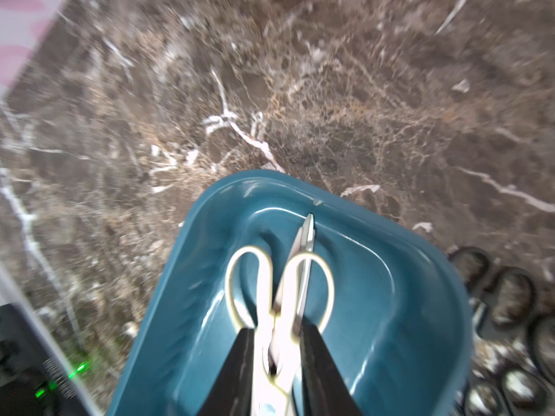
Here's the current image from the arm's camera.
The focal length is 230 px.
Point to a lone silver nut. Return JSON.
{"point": null}
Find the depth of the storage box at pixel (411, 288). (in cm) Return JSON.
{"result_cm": 16.2}
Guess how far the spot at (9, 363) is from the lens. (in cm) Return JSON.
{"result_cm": 23.0}
